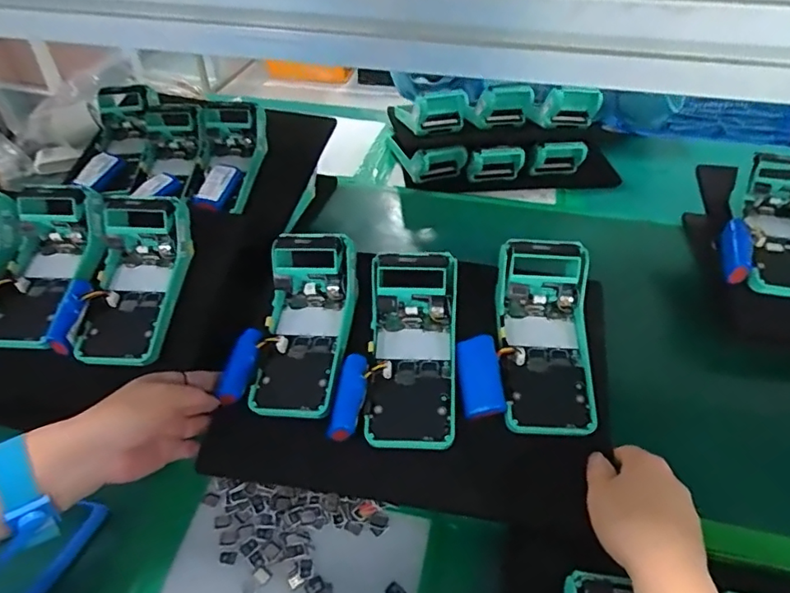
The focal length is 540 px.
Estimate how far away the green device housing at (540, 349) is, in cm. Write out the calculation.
Edges: (542, 240), (553, 436)
Actual size: about 17.4 cm
Size in pixels = sqrt((553 - 542)^2 + (436 - 240)^2) = 196 px
Distance = focal length * actual size / size in pixels = 540 * 17.4 / 196 = 47.9 cm
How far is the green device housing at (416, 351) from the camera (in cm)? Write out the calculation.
Edges: (411, 253), (408, 449)
Actual size: about 17.3 cm
Size in pixels = sqrt((411 - 408)^2 + (449 - 253)^2) = 196 px
Distance = focal length * actual size / size in pixels = 540 * 17.3 / 196 = 47.7 cm
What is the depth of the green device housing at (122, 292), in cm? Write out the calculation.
Edges: (157, 197), (108, 365)
Actual size: about 17.0 cm
Size in pixels = sqrt((157 - 108)^2 + (365 - 197)^2) = 175 px
Distance = focal length * actual size / size in pixels = 540 * 17.0 / 175 = 52.5 cm
